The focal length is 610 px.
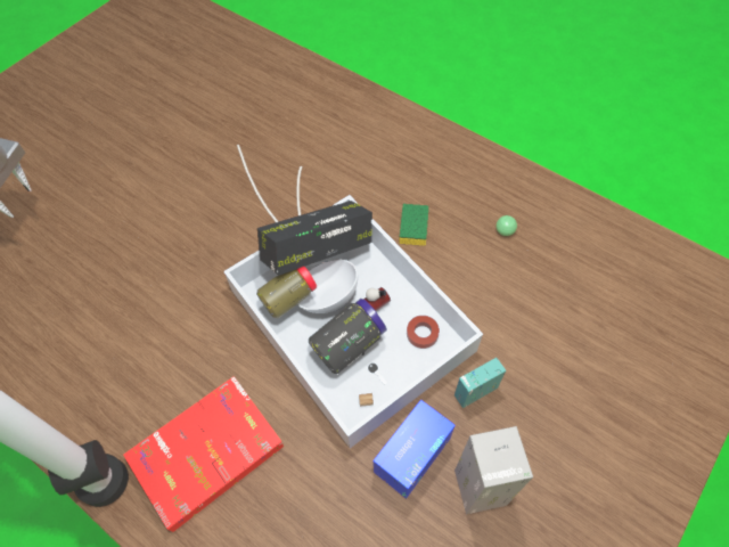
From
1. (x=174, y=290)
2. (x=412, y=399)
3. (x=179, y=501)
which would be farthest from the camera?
(x=174, y=290)

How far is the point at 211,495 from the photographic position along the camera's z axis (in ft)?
3.256

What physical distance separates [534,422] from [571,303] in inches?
10.22

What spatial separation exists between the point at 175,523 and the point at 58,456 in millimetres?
228

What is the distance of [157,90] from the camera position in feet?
5.027

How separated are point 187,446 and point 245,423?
10.3 centimetres

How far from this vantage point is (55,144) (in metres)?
1.444

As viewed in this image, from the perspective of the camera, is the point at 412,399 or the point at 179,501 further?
the point at 412,399

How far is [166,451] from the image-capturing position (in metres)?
1.029

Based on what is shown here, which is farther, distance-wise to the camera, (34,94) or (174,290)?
(34,94)

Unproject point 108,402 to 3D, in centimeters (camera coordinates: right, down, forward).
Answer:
(-46.8, 23.6, 110.9)

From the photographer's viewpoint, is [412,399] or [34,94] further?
[34,94]

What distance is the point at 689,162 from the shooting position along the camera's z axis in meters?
2.169

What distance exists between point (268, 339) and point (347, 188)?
1.304 ft

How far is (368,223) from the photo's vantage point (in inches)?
46.43

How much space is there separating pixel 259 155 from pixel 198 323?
0.441 metres

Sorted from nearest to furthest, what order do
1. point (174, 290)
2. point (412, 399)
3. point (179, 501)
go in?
point (179, 501) < point (412, 399) < point (174, 290)

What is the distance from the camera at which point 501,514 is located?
0.997 m

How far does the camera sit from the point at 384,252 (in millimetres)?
1247

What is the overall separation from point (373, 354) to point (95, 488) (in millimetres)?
517

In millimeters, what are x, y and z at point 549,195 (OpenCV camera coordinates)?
(408, -172, 1336)

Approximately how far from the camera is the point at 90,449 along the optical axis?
0.930 meters

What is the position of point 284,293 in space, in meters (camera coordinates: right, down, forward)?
(-0.147, 0.036, 1.106)
